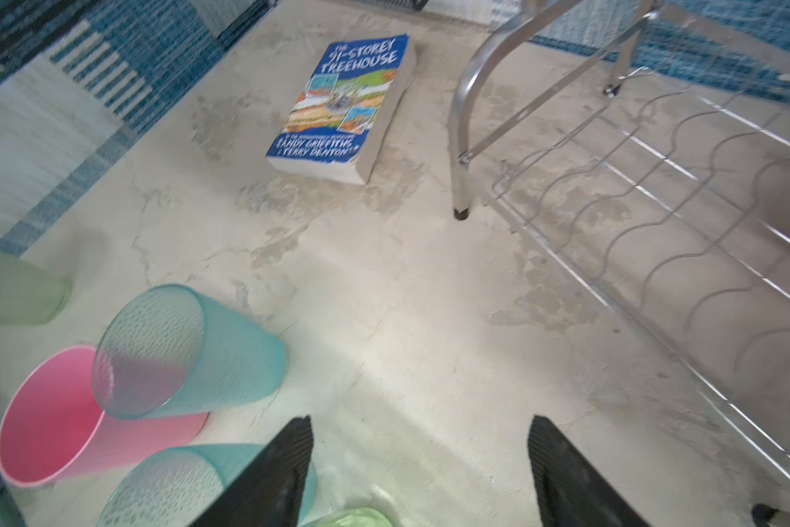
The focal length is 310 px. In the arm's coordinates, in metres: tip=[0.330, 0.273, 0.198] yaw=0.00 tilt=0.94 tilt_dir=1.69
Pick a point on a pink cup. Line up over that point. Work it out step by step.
Pink cup: at (62, 439)
Spot straight below the gripper: (451, 431)
Gap right in the picture ≈ -0.286 m
Gap up in the picture ≈ -0.002 m
Picture right, in the arm's axes = (cos(yaw), sin(yaw)) = (cos(0.00), sin(0.00)) = (1.000, 0.000)
Picture up, in the arm's axes = (-sin(yaw), cos(yaw)) = (0.000, 1.000)
Move = gap right × picture right + gap up × picture up = -0.286 × (1.000, 0.000) + (-0.002) × (0.000, 1.000) = (-0.286, -0.002) m
Goal = tip + move = (0.330, 0.273) + (-0.286, -0.002) = (0.044, 0.271) m
Distance to move = √((-0.286)² + (-0.002)²) = 0.286 m
Lined up to begin with (within 0.02 m)? 0.286 ≥ 0.02, so no
